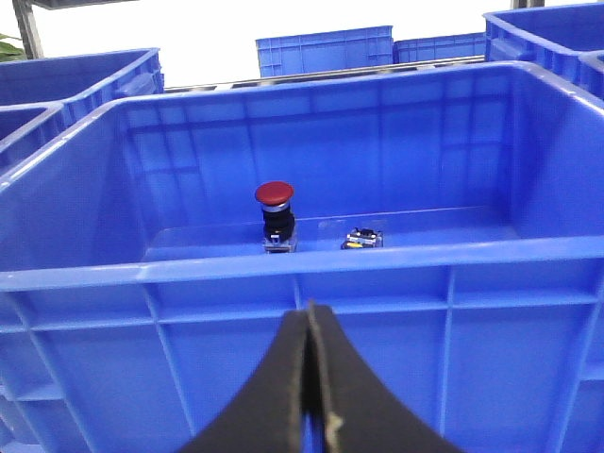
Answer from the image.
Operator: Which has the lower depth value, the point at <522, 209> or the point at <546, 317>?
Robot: point at <546, 317>
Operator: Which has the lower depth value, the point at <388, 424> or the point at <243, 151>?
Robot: point at <388, 424>
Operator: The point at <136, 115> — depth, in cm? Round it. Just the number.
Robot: 49
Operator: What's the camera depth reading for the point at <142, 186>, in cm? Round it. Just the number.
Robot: 51
